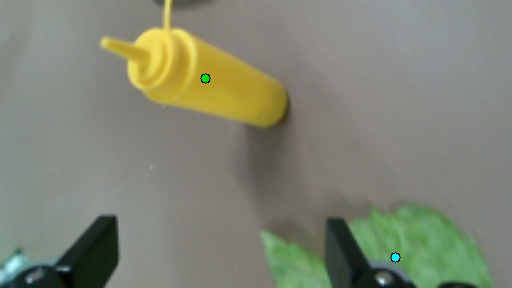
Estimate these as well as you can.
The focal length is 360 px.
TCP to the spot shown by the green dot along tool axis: 6.3 centimeters.
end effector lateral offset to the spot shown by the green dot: Left: 1.5 centimeters.
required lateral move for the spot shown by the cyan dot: Right.
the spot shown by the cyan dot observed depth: 24.8 centimeters.
